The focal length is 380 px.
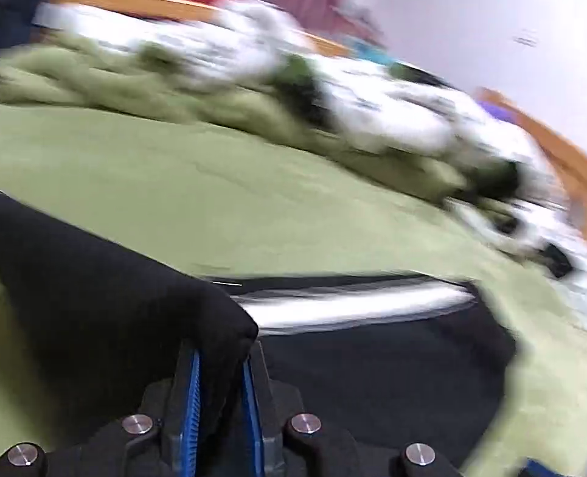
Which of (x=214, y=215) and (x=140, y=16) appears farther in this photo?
(x=140, y=16)

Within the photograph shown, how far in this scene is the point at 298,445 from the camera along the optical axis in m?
0.070

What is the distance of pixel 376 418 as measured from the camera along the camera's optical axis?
12.25 inches

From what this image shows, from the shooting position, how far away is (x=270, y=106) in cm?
81.0

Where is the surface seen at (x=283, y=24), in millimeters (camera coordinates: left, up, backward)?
(3, 504, -788)

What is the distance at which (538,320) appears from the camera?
2.154 feet

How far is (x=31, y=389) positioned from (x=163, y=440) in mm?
230

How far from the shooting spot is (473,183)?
0.905m

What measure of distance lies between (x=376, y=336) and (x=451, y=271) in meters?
0.341

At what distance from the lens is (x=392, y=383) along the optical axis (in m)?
0.348

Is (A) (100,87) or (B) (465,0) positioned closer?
(A) (100,87)

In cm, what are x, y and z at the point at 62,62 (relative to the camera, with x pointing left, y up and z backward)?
(46.6, 38.5, -62.1)

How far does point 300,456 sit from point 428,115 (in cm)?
88.8

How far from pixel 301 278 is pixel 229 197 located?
0.200 m

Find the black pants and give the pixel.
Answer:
[116,296]

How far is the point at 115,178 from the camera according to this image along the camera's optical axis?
492mm

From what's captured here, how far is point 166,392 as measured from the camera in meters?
0.084

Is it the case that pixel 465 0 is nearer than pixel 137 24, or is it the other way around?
pixel 137 24
